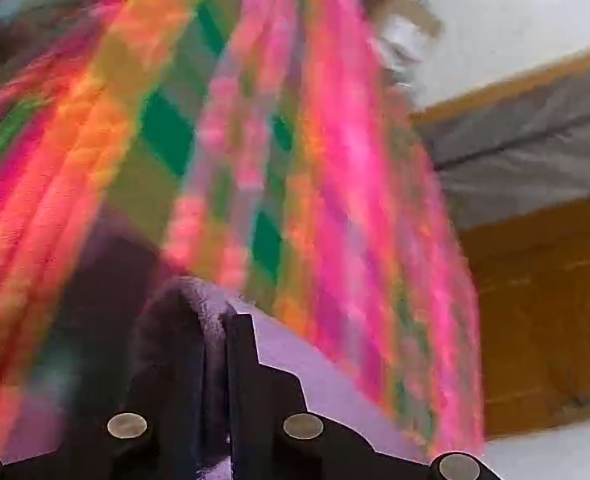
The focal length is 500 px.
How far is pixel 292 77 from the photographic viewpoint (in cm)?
31.9

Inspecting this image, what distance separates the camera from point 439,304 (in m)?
0.58

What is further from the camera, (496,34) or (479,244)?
(479,244)

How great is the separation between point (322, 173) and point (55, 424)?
0.798 ft

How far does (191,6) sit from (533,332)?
5.905ft

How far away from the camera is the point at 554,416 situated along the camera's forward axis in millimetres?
1399

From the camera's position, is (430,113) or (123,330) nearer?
(123,330)

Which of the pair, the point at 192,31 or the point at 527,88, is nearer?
the point at 192,31

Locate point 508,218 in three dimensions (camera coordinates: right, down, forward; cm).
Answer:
(100.9, -8.4, 218.7)

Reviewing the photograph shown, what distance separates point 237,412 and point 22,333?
59 millimetres

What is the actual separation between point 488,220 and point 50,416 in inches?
91.96

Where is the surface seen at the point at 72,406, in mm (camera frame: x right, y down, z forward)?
(-55, 44, 114)

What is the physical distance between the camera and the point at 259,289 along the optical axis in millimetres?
218

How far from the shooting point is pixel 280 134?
0.28 m

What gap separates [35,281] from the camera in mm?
114

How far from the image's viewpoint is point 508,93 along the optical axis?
1470 millimetres

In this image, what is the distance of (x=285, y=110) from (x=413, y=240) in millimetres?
281

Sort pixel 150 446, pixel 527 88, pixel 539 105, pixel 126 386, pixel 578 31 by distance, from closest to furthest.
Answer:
pixel 150 446 → pixel 126 386 → pixel 578 31 → pixel 527 88 → pixel 539 105

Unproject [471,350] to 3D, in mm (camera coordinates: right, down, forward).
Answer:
(292, 182, 769)

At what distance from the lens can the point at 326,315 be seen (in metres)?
0.28

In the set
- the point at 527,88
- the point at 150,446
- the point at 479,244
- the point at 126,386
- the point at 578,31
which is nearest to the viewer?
the point at 150,446

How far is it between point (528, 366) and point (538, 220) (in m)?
0.76

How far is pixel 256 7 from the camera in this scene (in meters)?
0.29
